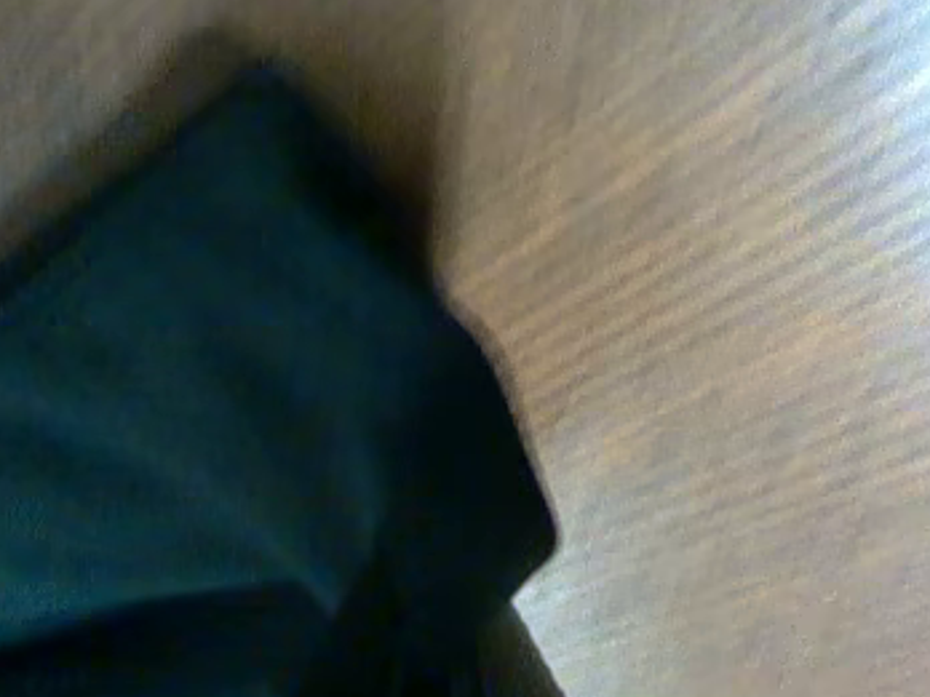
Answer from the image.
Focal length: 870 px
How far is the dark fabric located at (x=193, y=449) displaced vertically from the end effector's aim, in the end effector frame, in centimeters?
up by 0.9

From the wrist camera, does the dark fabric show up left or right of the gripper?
left

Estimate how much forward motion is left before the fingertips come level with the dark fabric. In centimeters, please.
1.7

